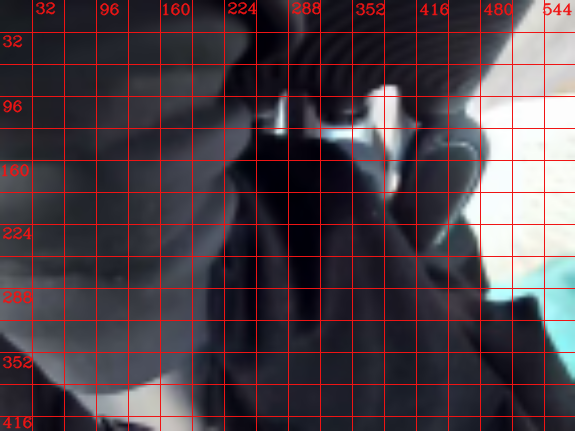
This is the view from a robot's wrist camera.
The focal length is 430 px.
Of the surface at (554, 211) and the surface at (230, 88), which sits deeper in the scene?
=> the surface at (554, 211)
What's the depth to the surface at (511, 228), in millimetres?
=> 266 millimeters
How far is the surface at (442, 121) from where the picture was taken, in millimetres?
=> 85 millimeters
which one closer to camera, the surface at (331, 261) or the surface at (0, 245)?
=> the surface at (0, 245)
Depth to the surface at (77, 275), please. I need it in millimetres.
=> 57 millimeters
